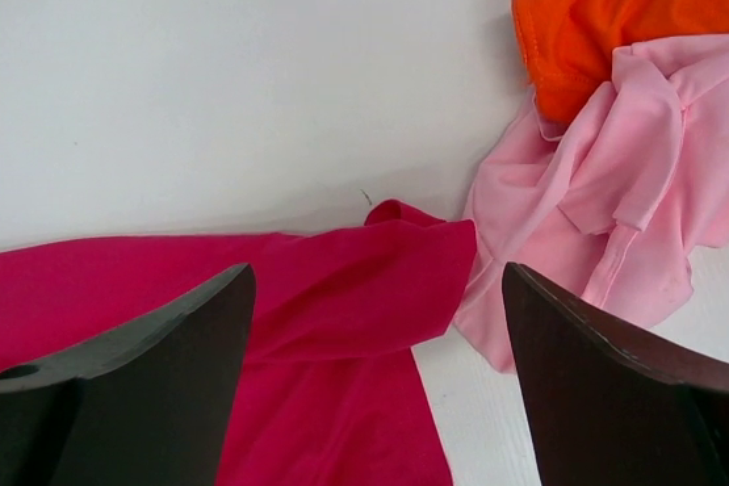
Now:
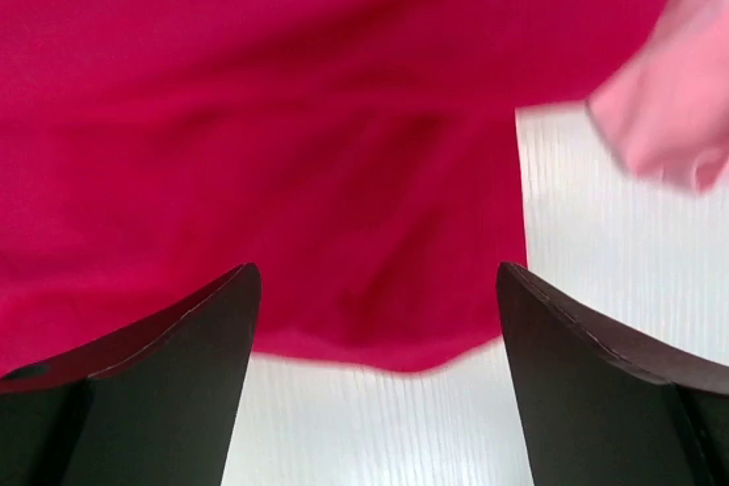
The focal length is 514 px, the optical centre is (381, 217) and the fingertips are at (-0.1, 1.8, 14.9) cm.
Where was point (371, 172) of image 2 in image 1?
[314, 404]
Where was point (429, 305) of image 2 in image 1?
out of view
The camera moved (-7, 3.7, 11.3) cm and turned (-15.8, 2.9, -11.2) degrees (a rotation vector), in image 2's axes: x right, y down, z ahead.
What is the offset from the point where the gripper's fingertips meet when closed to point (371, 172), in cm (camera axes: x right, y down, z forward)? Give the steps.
Same point in image 1: (314, 404)
Lens distortion: small
Without the rotation = (314, 404) rotated by (15.8, -2.9, 11.2) degrees = (272, 238)
Disparity in x = 272 - 371 = -99 px
Pixels from centre = 272 - 381 = -109 px
Depth = (focal length * move right - pixels from centre * move ahead) / disparity = (514 * (-7) - (-109) * 11.3) / (-99) = (-3598 - (-1231.7)) / (-99) = -2366.3 / (-99) = 23.9 cm
Right of the camera = (x - centre x) * depth / focal length = (371 - 381) * 23.9 / 514 = -0.5 cm
Down from the camera = (y - centre y) * depth / focal length = (172 - 217) * 23.9 / 514 = -2.1 cm
Offset = (right, down, depth) - fingertips = (-0.5, -2.1, 23.9) - (-0.1, 1.8, 14.9) = (-0.4, -3.9, 9.0) cm
Is that point where the fingertips would close? no
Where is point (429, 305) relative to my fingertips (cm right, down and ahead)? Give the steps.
Same point in image 1: out of view, so can't triangulate
Estimated depth ~ 24.7 cm
Right of the camera = (x - centre x) * depth / focal length = (429 - 381) * 24.7 / 514 = 2.3 cm
Down from the camera = (y - centre y) * depth / focal length = (305 - 217) * 24.7 / 514 = 4.2 cm
Offset = (right, down, depth) - fingertips = (2.3, 4.2, 24.7) - (-0.1, 1.8, 14.9) = (2.4, 2.4, 9.8) cm
Is that point where the fingertips would close? no
